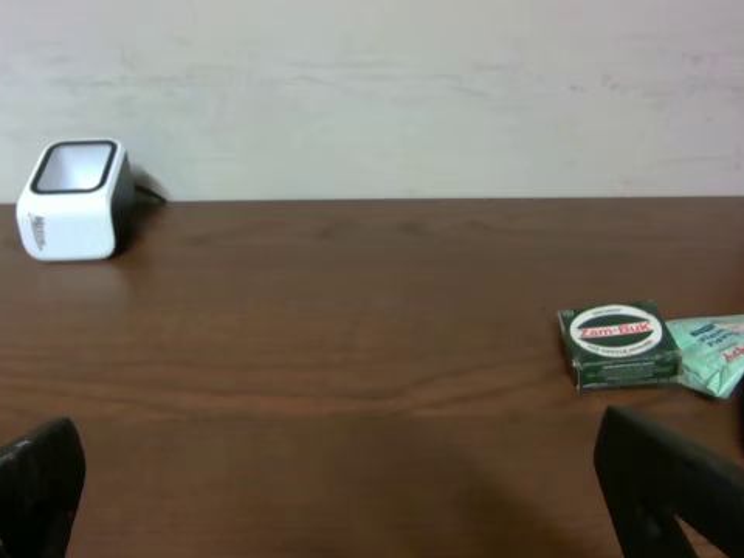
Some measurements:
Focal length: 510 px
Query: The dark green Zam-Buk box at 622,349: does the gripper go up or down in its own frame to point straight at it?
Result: down
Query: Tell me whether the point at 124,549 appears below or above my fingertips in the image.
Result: below
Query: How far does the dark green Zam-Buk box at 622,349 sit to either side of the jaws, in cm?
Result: 19.3 cm to the right
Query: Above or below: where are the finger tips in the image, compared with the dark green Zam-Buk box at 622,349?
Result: below
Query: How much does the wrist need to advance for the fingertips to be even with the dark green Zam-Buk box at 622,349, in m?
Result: 0.213 m
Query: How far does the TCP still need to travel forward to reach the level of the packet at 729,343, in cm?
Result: 22.0 cm
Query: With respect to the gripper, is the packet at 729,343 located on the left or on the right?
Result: right
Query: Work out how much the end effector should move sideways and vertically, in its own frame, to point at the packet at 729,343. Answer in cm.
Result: 27.0 cm to the right, 11.1 cm down
